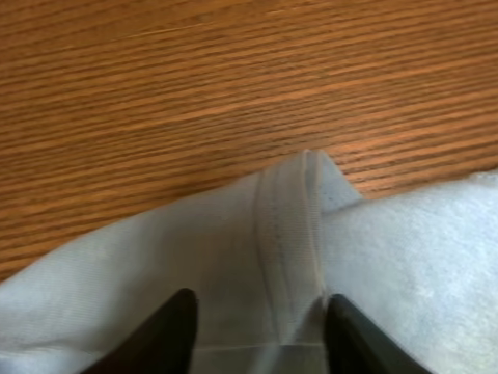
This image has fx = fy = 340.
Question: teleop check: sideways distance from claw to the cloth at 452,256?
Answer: 5.9 cm to the right

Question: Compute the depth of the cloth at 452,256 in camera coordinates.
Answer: 10.3 cm

